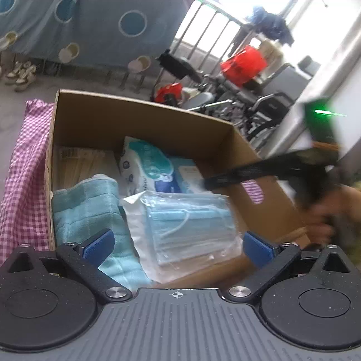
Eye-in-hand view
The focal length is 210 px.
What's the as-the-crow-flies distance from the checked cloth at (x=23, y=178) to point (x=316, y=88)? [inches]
49.2
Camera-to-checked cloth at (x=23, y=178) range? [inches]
8.3
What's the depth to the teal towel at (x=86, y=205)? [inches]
9.1
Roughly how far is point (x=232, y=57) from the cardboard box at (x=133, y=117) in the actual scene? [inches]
49.0
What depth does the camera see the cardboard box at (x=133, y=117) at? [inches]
12.8
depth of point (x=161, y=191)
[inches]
12.1
